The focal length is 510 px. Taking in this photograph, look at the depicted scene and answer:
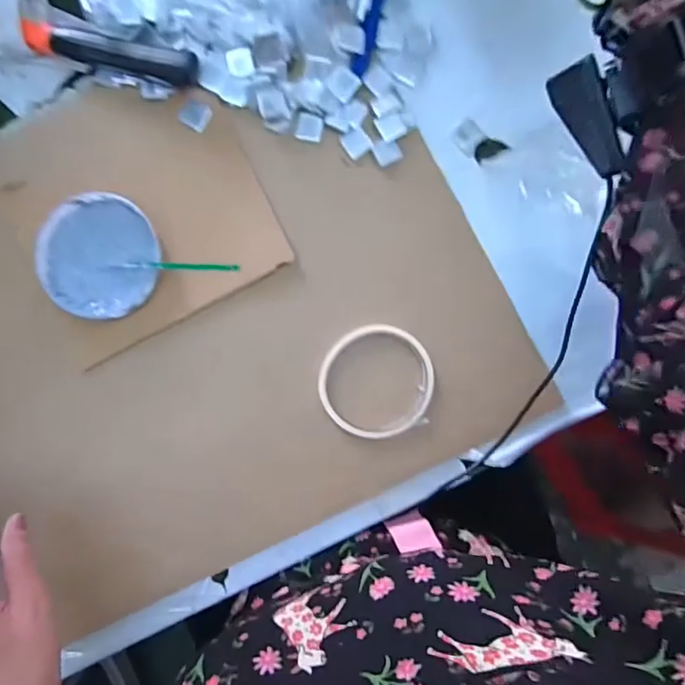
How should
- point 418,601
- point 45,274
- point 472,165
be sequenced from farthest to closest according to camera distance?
point 472,165 > point 45,274 > point 418,601

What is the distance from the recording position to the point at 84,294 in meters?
0.408

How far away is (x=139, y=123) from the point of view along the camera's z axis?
42.7 centimetres

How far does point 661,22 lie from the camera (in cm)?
30.4

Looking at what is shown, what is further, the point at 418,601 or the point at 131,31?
the point at 131,31

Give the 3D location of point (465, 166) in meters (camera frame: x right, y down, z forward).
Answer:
(0.092, -0.137, 0.448)

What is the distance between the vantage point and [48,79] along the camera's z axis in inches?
18.04

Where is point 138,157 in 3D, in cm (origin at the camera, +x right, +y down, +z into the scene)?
(-17.2, -15.1, 42.2)

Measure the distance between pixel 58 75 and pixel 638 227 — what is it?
47.7 centimetres

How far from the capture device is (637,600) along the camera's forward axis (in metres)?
0.226

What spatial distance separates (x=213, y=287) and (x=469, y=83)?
0.261 metres

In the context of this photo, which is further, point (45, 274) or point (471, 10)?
point (471, 10)

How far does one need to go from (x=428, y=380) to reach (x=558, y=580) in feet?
0.583

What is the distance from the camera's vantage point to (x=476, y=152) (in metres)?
0.450

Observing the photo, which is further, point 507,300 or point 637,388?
point 507,300

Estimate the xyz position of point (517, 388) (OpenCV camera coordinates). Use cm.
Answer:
(13.4, 4.0, 43.2)

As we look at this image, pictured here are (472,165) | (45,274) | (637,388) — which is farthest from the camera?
(472,165)

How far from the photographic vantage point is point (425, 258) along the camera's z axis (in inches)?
17.78

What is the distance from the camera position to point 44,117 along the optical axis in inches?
16.84

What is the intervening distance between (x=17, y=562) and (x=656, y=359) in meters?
0.412

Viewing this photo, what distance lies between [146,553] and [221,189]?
33.4cm

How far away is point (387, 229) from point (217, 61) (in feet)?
0.636

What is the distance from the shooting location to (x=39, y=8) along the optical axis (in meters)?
0.435
